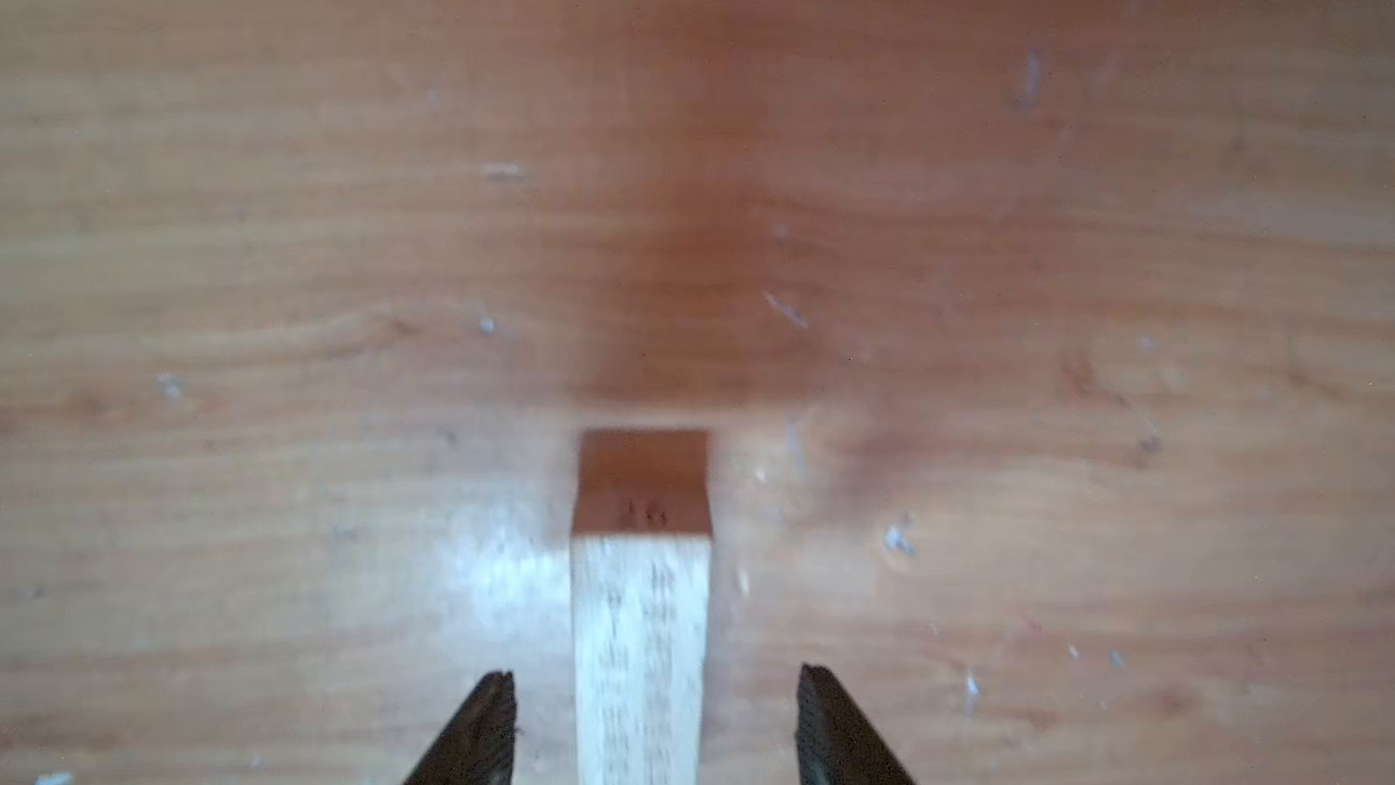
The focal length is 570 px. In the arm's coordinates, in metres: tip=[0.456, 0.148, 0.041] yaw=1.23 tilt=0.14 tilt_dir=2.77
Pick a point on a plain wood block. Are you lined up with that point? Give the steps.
Plain wood block: pixel (637, 675)
Going straight down, the gripper lands at: (664, 663)
Offset right in the picture ≈ -0.004 m
Offset up in the picture ≈ -0.003 m
Picture right, in the arm's axes = (cos(yaw), sin(yaw)) = (cos(1.23), sin(1.23)) = (0.334, 0.942)
Picture up, in the arm's axes = (-sin(yaw), cos(yaw)) = (-0.942, 0.334)
Move = offset right * picture right + offset up * picture up = -0.004 * (0.334, 0.942) + (-0.003) * (-0.942, 0.334) = (0.001, -0.005) m
Target = tip + move = (0.456, 0.148) + (0.001, -0.005) = (0.457, 0.143) m
Distance to move = sqrt(0.001^2 + (-0.005)^2) = 0.005 m
Lined up (within 0.02 m)? 0.005 < 0.02, so yes
